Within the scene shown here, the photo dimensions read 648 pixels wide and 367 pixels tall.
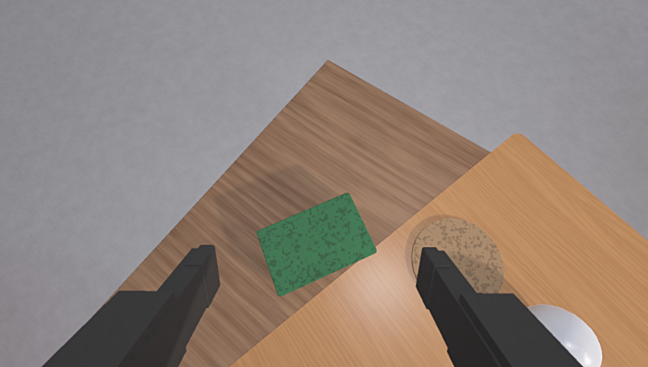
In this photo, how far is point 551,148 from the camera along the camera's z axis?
121.0cm

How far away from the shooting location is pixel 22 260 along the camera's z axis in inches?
44.66

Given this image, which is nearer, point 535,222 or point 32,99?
point 535,222

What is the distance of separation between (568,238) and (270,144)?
0.351 meters

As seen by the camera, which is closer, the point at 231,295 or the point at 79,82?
the point at 231,295

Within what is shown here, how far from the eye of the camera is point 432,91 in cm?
133.5

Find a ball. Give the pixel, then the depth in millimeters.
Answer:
(570,333), 203 millimeters

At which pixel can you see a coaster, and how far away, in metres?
[464, 252], 0.273 metres

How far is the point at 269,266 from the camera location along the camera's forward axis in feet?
0.809

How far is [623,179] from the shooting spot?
1151 millimetres

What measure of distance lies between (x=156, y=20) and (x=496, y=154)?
1998 millimetres

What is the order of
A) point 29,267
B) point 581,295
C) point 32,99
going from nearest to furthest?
point 581,295 < point 29,267 < point 32,99

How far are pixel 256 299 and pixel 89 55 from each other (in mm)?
1976

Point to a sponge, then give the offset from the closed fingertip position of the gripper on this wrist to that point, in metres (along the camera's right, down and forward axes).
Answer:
[315,243], offset (-0.006, 0.014, 0.113)

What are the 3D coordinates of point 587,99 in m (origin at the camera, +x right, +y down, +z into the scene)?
(1.309, -0.420, 1.287)

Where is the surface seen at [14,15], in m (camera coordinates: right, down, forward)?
(-1.942, -1.054, 1.628)

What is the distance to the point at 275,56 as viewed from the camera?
144.7 cm

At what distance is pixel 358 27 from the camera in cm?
149.1

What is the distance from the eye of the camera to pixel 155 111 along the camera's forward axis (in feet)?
4.458

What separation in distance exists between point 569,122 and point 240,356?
5.501 feet
